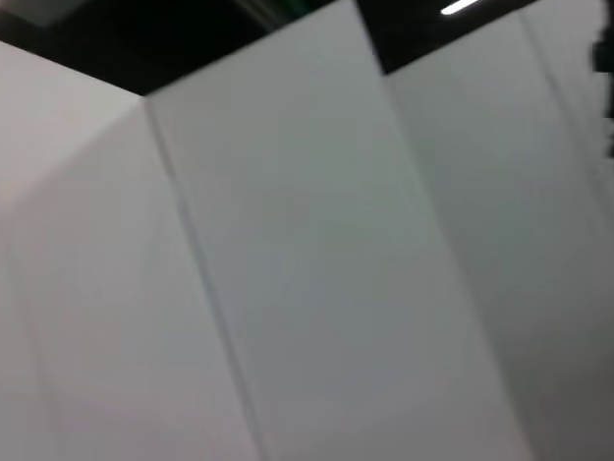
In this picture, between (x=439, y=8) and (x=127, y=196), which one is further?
(x=439, y=8)

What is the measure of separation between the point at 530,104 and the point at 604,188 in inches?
9.02

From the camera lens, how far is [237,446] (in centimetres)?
83.8

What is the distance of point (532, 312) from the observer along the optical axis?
4.037 ft

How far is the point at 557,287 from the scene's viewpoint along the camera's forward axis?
1.22m

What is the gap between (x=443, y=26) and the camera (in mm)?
3723

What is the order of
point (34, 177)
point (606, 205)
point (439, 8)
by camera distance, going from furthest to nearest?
point (439, 8)
point (606, 205)
point (34, 177)

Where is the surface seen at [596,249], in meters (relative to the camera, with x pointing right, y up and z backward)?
(0.577, -0.037, -1.208)

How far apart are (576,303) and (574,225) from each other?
0.16 metres

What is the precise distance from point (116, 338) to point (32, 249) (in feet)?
0.46

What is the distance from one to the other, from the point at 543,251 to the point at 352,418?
600 mm

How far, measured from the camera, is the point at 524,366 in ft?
4.01

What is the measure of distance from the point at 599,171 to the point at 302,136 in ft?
2.15

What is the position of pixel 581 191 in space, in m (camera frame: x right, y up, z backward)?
(0.554, 0.080, -1.226)

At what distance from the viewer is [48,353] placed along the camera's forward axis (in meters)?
0.60

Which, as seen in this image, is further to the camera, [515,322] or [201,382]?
[515,322]

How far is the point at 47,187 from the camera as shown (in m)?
0.71

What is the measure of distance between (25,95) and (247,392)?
51.3 cm

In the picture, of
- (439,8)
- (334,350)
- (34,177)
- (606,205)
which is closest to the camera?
(34,177)

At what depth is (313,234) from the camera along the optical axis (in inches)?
36.16

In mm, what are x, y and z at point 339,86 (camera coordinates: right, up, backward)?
(50, 223, -931)

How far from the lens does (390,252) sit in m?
0.88

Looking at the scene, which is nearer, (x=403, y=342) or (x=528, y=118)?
(x=403, y=342)
